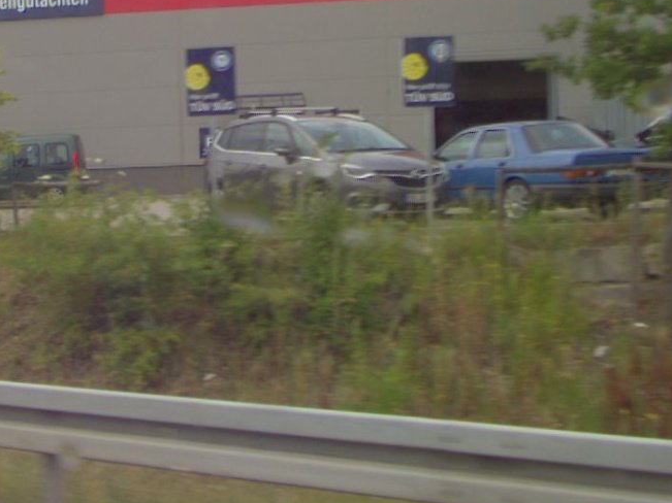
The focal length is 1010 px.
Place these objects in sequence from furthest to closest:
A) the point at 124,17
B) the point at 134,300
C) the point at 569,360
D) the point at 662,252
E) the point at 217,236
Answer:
1. the point at 124,17
2. the point at 662,252
3. the point at 217,236
4. the point at 134,300
5. the point at 569,360

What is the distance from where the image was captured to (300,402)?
9.99 meters

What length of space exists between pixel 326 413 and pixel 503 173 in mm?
4041

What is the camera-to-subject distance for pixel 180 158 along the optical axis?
27406mm

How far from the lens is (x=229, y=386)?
10.5m

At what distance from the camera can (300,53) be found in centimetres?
2756

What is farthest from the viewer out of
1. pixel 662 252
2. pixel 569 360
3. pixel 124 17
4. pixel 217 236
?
pixel 124 17

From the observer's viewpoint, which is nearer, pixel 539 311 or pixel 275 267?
pixel 539 311

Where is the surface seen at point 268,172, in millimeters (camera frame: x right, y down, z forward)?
(-988, -1092, 14693)

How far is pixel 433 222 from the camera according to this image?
12629mm

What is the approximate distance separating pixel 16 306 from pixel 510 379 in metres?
5.60

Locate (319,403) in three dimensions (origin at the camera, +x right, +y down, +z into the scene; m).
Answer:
(-0.19, 1.45, 10.25)

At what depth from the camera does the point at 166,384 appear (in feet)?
34.2

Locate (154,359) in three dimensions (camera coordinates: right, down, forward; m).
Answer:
(-1.87, 1.08, 10.38)

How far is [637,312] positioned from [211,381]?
461 cm

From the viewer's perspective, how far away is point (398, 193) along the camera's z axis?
43.9 ft

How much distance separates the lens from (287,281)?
11.1 meters

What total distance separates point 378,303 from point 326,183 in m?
3.18

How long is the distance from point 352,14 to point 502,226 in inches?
631

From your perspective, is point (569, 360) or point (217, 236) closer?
point (569, 360)

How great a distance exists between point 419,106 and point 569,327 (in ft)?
10.2

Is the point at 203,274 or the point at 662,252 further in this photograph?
the point at 662,252

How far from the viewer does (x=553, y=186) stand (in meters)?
14.1
